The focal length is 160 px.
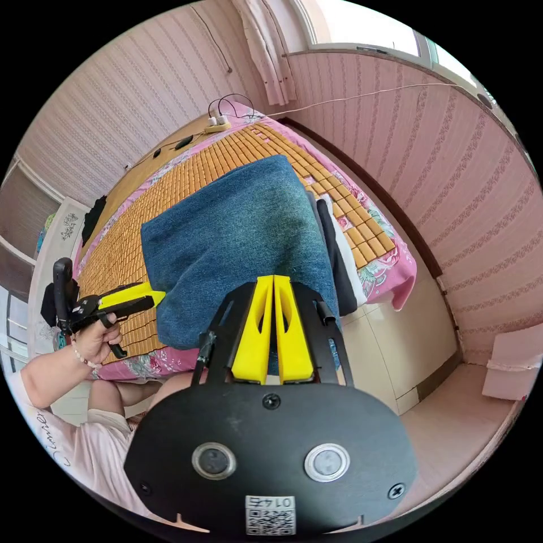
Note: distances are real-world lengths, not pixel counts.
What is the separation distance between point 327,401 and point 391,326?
1026 millimetres

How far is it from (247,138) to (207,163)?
0.238 meters

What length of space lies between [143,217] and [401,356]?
5.409 feet

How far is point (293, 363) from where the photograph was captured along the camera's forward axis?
0.204ft

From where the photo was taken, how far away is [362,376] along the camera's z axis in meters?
0.733

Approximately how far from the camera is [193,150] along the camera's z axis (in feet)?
2.423

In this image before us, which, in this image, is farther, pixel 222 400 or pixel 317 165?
pixel 317 165

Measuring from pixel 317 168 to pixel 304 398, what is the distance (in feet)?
1.879

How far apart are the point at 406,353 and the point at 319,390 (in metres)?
1.107

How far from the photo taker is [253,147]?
0.571 meters

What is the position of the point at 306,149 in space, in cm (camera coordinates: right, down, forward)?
(13.1, -49.3, 49.4)

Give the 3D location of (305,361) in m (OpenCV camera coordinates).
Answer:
(0.014, 0.036, 0.063)

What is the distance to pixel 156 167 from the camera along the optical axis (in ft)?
2.736

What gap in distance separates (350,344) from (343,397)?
3.073ft

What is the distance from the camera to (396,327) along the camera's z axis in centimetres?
75.5

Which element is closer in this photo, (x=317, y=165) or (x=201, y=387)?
(x=201, y=387)

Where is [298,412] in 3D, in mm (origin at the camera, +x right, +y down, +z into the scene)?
(8, 43, 40)

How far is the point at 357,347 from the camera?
790 mm

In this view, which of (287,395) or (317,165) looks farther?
(317,165)

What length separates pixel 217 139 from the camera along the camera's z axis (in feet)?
2.306

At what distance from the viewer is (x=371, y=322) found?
80.7 cm
